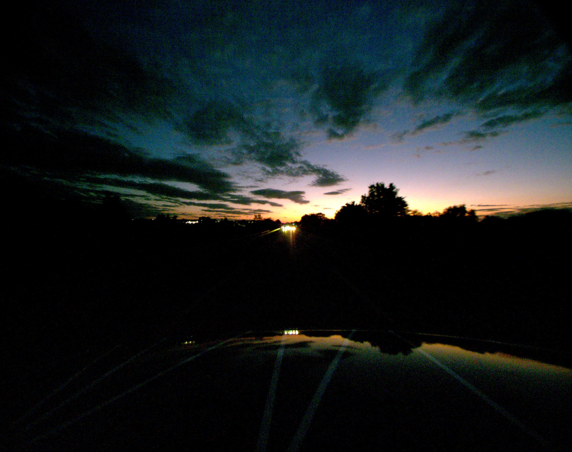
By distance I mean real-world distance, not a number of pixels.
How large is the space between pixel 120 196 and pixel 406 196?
210ft

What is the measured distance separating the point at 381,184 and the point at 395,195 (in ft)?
15.2

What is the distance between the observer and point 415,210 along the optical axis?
33639 mm

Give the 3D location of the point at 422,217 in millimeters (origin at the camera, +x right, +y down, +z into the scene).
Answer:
(22242, -1775, 33001)

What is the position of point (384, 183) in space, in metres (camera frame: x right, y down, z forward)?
(21.61, -9.92, 44.67)

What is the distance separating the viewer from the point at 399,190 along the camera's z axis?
41.4 m

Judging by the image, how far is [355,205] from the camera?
205 ft

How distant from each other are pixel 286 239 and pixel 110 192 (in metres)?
46.7

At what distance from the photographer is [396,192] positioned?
132 feet

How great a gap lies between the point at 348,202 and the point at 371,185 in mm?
23215

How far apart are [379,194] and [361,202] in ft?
21.9

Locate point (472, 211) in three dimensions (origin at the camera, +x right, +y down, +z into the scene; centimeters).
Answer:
(7080, -635, 7659)

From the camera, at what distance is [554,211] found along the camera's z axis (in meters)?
25.6

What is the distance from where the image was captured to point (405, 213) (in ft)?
127

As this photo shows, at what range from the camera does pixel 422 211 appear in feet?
108

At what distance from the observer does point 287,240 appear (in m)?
22.2

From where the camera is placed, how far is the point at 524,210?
36.1 meters
